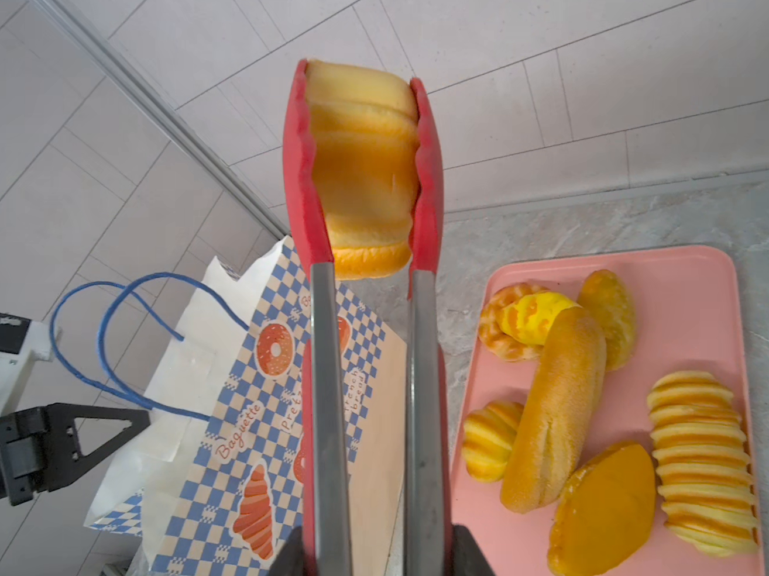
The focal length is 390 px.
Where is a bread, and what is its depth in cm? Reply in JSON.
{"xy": [362, 103], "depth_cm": 13.3}
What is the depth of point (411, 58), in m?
0.517
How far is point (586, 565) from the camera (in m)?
0.326
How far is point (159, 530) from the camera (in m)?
0.295
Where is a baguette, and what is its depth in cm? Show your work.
Pixel: (565, 393)
Opposite edges: (526, 512), (590, 315)
Span in the image = sqrt((590 - 526)^2 + (512 - 315)^2) = 207 px
Physical span: about 18.6 cm
Distance = focal length * physical span / span in the image = 390 * 18.6 / 207 = 35.0 cm
